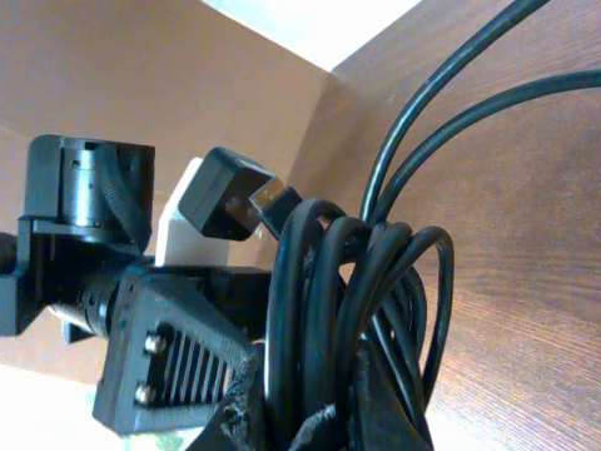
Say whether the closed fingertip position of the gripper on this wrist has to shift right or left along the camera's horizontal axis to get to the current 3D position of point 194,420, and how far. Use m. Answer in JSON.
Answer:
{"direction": "left", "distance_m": 0.043}

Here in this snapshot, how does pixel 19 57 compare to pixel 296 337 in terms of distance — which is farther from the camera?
pixel 19 57

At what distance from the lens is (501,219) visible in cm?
31.7

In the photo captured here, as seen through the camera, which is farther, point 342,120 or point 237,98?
point 237,98

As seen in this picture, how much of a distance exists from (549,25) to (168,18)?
73.0 centimetres

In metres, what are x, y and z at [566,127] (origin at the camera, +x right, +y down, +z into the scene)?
(0.196, -0.072, 0.291)

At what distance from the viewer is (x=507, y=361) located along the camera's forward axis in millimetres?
267

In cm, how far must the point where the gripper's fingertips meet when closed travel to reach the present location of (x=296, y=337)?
2.0

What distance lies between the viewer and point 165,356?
0.162 metres

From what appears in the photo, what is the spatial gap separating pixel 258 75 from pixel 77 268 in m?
0.753

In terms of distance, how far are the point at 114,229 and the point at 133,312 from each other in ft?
0.286

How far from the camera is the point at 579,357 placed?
0.743ft

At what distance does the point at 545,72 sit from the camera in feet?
1.086

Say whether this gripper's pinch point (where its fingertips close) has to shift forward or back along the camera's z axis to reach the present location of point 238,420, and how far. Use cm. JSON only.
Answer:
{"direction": "back", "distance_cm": 3.4}

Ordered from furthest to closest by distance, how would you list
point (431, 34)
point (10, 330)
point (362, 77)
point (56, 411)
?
1. point (56, 411)
2. point (362, 77)
3. point (431, 34)
4. point (10, 330)

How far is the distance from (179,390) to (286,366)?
0.105 meters

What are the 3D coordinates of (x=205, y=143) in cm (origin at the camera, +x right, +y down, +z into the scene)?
(-20.2, -17.6, 88.1)

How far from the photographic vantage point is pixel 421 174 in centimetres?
44.6

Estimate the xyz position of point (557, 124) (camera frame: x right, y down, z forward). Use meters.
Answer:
(0.195, -0.076, 0.299)

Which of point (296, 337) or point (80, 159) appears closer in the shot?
point (296, 337)

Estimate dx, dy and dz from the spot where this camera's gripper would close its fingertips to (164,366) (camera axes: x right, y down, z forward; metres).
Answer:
(-0.056, 0.021, 0.067)

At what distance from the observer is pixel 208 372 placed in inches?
6.21

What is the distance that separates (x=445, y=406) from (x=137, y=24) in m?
0.860

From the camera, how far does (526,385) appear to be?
0.817 ft

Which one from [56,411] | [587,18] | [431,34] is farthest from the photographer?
[56,411]

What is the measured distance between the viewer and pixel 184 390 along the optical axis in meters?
0.160

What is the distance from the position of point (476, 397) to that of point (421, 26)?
51.6cm
